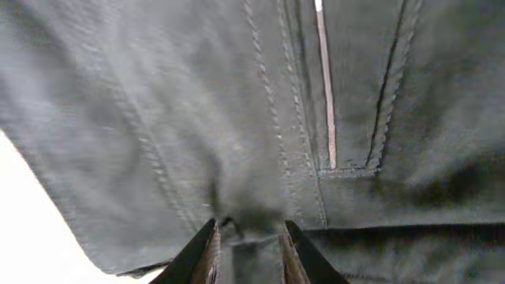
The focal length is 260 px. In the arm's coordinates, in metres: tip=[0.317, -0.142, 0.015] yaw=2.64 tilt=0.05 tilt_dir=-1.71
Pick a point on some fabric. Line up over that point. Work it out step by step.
Fabric: at (163, 122)
Going straight down, the gripper lands at: (251, 200)
Gap right in the picture: about -0.036 m
Gap up in the picture: about 0.035 m
Picture right, in the arm's axes = (cos(yaw), sin(yaw)) = (cos(2.64), sin(2.64)) = (-0.877, 0.481)
Picture up, in the arm's axes = (-sin(yaw), cos(yaw)) = (-0.481, -0.877)
Move = gap right * picture right + gap up * picture up = -0.036 * (-0.877, 0.481) + 0.035 * (-0.481, -0.877) = (0.015, -0.048) m
New position = tip + move = (0.317, -0.142) + (0.015, -0.048) = (0.332, -0.190) m
Distance to move = sqrt(0.015^2 + (-0.048)^2) = 0.050 m
Lined up before moving (within 0.02 m)? 0.050 >= 0.02, so no
